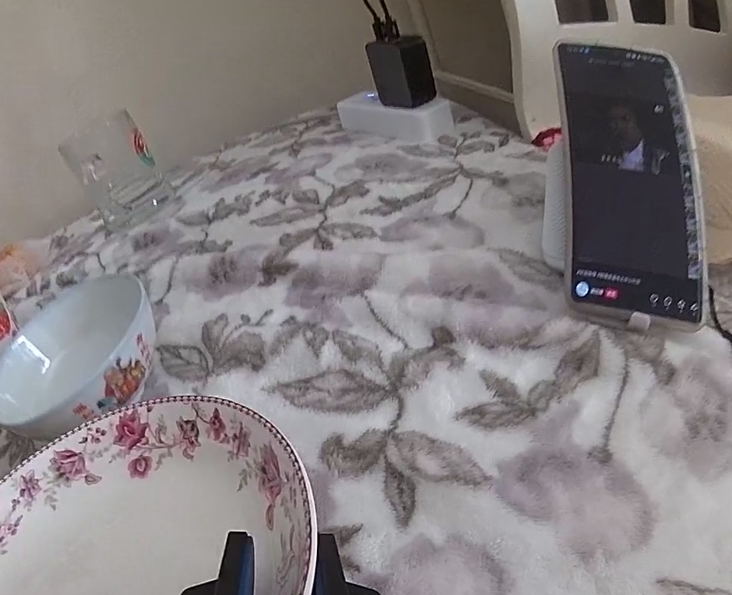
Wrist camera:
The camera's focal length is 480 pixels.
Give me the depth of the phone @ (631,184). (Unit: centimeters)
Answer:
Looks like 21.8 centimeters.
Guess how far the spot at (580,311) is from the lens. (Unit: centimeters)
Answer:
22.3 centimeters.
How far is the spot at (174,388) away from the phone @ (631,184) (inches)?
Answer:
That's roughly 10.8 inches.
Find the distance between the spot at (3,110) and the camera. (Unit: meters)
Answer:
Estimated at 0.462 meters.
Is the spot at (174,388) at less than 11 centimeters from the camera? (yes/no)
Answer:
no
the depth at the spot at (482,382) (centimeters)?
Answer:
Estimated at 20.9 centimeters.
